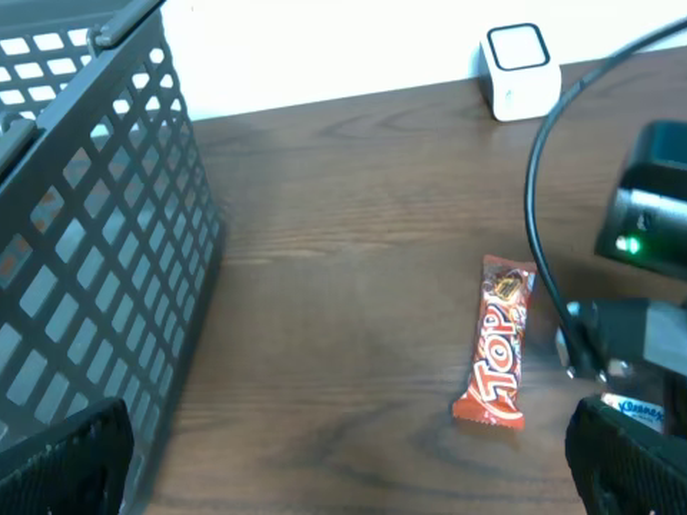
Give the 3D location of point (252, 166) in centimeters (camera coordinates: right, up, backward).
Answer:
(-12.7, 12.8, -65.3)

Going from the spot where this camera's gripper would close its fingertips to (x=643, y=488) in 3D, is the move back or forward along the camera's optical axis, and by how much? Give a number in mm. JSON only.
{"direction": "back", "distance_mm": 24}

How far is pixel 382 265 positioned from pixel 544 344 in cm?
17.5

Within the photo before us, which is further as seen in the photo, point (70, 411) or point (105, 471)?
point (70, 411)

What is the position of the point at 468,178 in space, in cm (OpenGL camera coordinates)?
(15.4, 9.8, -57.0)

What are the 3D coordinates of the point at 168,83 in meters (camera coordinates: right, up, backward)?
(-0.147, 0.145, -0.387)

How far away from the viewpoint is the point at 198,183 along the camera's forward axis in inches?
17.36

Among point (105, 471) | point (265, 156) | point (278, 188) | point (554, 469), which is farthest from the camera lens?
point (265, 156)

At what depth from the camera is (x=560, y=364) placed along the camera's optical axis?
391 mm

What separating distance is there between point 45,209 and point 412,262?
0.341 metres

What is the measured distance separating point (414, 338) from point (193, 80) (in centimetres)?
54.4

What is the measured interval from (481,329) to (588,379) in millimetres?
95

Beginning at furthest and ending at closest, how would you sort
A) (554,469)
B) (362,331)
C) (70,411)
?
1. (362,331)
2. (554,469)
3. (70,411)

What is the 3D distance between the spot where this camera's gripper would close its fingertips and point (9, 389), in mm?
194

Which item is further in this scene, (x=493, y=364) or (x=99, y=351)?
(x=493, y=364)

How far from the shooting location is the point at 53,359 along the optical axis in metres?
0.242

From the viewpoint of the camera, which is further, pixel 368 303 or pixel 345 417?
pixel 368 303

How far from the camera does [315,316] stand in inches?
18.14

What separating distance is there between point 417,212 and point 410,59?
0.303 meters

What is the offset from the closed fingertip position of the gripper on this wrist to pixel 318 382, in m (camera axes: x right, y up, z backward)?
(-0.022, -0.077, -0.316)

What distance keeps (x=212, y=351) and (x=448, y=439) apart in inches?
9.16

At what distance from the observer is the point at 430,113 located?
0.680 metres

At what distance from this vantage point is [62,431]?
8.0 centimetres

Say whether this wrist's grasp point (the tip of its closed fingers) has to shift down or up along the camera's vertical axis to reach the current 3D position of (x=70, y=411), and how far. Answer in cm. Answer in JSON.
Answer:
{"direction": "down", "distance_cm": 5.1}

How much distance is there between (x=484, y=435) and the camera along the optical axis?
36.1cm

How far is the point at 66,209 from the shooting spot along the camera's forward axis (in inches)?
9.88

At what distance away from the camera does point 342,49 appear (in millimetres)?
695
